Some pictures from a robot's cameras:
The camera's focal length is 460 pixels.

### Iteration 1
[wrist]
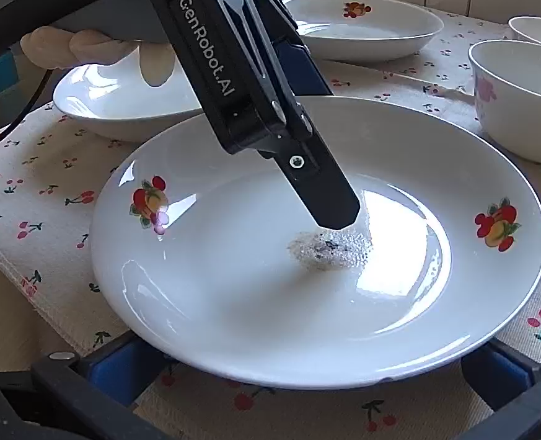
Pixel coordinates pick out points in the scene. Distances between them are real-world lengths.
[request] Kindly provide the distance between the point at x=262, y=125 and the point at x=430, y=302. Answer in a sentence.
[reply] The point at x=262, y=125 and the point at x=430, y=302 sit about 8.0 centimetres from each other.
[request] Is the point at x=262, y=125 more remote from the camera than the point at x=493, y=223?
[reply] No.
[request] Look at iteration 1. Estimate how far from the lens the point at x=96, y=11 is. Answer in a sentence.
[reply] The z-distance from the camera to the point at x=96, y=11 is 17.9 centimetres.

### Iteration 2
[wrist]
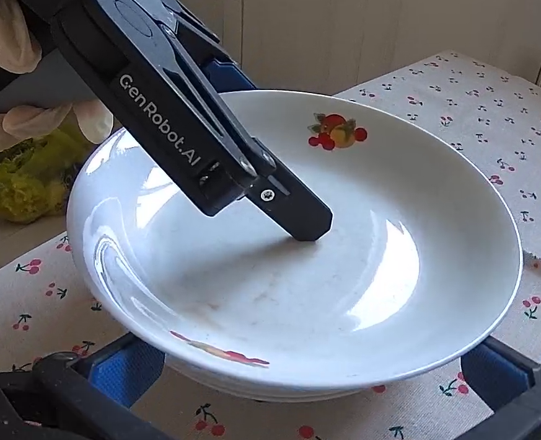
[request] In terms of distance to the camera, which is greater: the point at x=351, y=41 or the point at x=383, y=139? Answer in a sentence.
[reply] Between the point at x=351, y=41 and the point at x=383, y=139, the one lying at greater depth is the point at x=351, y=41.
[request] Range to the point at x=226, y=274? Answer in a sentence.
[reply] The camera is separated from the point at x=226, y=274 by 15.9 centimetres.

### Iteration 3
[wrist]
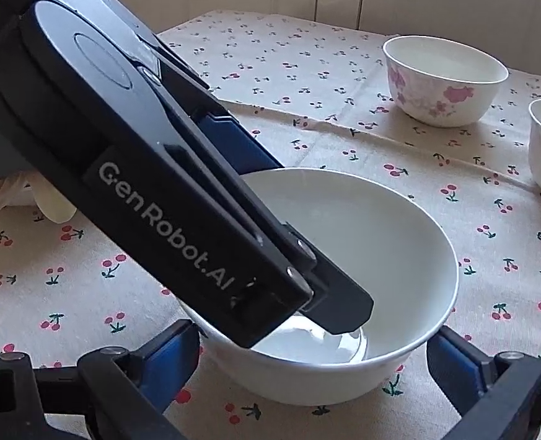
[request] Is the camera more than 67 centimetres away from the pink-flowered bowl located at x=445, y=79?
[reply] No.
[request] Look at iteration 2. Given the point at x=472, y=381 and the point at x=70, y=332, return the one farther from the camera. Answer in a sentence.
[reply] Of the two, the point at x=472, y=381 and the point at x=70, y=332, the farther is the point at x=70, y=332.
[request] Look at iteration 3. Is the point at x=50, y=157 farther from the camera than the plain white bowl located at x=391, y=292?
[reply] No.
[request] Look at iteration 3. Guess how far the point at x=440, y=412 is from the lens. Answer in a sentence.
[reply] The point at x=440, y=412 lies at roughly 16.7 centimetres from the camera.
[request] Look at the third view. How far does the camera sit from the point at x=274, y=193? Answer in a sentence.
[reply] The camera sees the point at x=274, y=193 at a depth of 18.7 centimetres.
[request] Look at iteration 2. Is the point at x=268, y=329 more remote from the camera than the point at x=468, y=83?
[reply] No.
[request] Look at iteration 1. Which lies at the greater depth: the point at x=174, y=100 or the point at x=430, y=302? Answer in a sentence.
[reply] Comparing how far the point at x=174, y=100 and the point at x=430, y=302 are from the camera, the farther is the point at x=174, y=100.
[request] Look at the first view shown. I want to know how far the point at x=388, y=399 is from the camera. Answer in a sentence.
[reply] By my estimate, the point at x=388, y=399 is 13.8 centimetres from the camera.
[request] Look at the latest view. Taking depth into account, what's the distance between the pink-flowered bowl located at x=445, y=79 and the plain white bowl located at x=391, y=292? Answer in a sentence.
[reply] From the pink-flowered bowl located at x=445, y=79 to the plain white bowl located at x=391, y=292 it is 21.1 centimetres.
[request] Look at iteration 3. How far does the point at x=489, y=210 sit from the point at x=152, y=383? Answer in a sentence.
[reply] Measured in 3D, the distance from the point at x=152, y=383 to the point at x=489, y=210 is 24.4 centimetres.
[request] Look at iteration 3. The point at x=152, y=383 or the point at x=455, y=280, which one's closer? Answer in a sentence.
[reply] Of the point at x=455, y=280 and the point at x=152, y=383, the camera is closer to the point at x=152, y=383.
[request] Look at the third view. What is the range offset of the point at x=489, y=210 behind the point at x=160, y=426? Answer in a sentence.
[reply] Compared with the point at x=160, y=426, the point at x=489, y=210 is farther from the lens by 20.5 centimetres.
